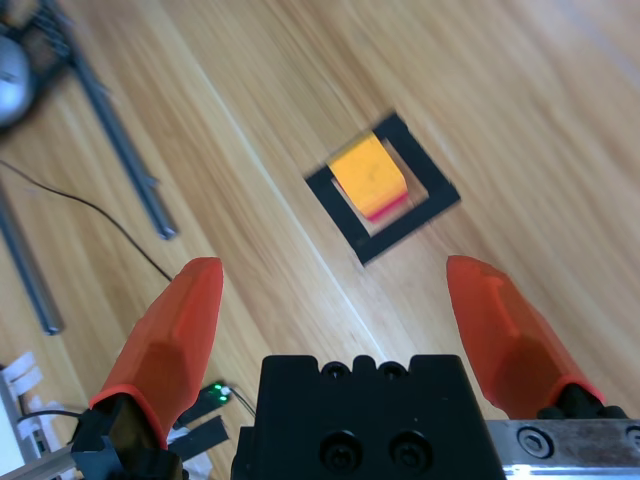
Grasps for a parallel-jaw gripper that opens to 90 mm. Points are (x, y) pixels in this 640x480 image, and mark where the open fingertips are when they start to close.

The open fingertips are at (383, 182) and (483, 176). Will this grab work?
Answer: No

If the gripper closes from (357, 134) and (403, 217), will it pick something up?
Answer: Yes

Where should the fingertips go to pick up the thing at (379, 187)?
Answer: [[338, 201], [406, 157]]

